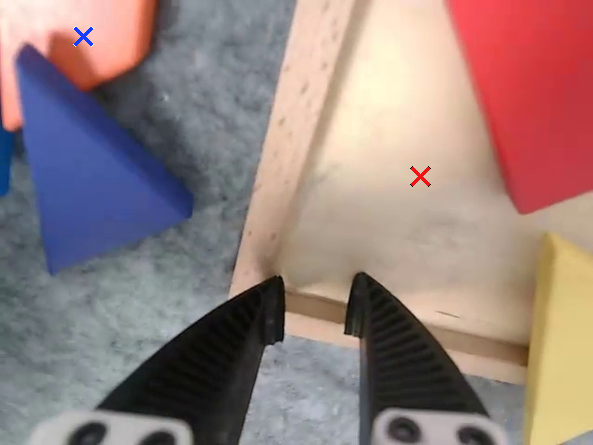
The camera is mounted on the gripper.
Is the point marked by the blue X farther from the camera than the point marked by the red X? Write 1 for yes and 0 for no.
0
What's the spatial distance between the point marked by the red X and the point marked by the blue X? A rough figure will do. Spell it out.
nine centimetres
